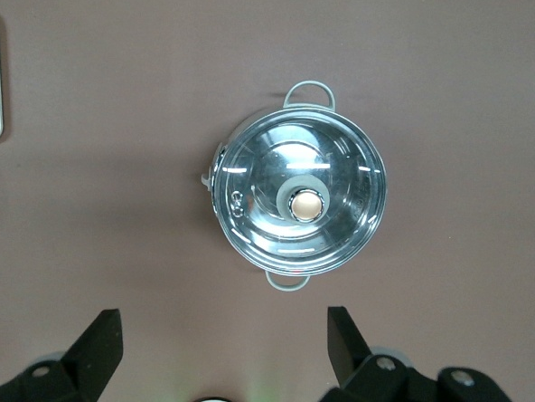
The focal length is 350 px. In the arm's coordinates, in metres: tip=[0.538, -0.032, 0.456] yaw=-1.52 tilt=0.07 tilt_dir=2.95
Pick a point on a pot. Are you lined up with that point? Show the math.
Pot: at (295, 180)
Going straight down, the gripper lands at: (242, 178)
Error right in the image ≈ 0.070 m
Error up in the image ≈ 0.009 m
Image right, in the arm's axes = (cos(yaw), sin(yaw)) = (cos(-1.52), sin(-1.52)) = (0.051, -0.999)
Image up, in the arm's axes = (-sin(yaw), cos(yaw)) = (0.999, 0.051)
Move = error right × image right + error up × image up = 0.070 × (0.051, -0.999) + 0.009 × (0.999, 0.051) = (0.013, -0.069) m
Goal = tip + move = (0.538, -0.032) + (0.013, -0.069) = (0.551, -0.101) m
Distance to move = √(0.013² + (-0.069)²) = 0.070 m
Lined up (within 0.02 m)? 0.070 ≥ 0.02, so no
